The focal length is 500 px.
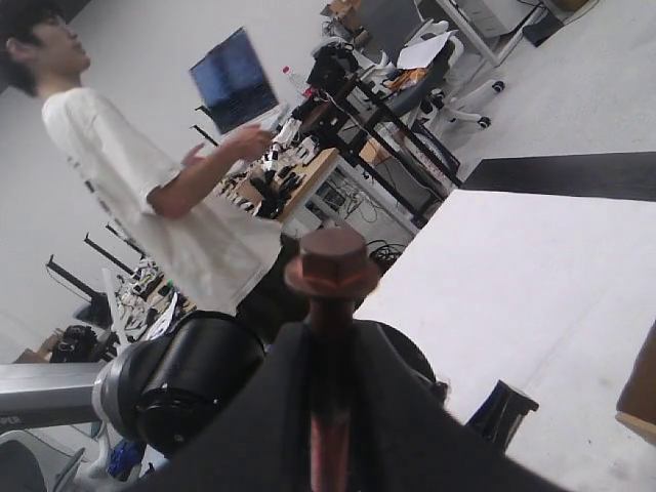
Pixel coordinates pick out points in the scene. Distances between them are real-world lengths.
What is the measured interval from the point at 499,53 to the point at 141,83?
10.474 ft

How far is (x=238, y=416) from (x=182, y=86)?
5.115m

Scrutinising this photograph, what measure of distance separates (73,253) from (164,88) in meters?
1.808

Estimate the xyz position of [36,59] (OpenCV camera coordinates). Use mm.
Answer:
(-732, -407, 1263)

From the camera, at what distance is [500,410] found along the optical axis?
0.298 metres

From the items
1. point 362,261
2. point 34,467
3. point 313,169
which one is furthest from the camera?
point 34,467

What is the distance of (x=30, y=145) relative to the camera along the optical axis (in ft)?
15.342

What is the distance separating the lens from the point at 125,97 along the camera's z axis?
15.542 feet

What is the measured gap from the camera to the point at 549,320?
0.512 metres

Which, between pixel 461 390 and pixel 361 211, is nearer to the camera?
pixel 461 390

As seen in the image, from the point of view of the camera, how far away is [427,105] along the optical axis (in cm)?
315.0

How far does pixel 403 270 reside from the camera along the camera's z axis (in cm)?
82.8

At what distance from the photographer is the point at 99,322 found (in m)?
3.181

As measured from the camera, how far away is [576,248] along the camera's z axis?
1.813ft

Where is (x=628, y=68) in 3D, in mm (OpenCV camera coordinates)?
(1286, -666, 2177)

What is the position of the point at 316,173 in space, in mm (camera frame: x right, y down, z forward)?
(-52, -191, 1936)

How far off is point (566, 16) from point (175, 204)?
9.585ft

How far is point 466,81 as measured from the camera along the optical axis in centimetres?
370.8

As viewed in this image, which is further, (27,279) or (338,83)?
(27,279)

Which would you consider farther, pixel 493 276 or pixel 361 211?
pixel 361 211

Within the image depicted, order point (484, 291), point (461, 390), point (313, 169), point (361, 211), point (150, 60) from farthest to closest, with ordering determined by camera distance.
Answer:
point (150, 60) → point (361, 211) → point (313, 169) → point (484, 291) → point (461, 390)

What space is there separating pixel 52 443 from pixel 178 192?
1.766 meters

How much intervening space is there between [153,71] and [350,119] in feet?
10.438
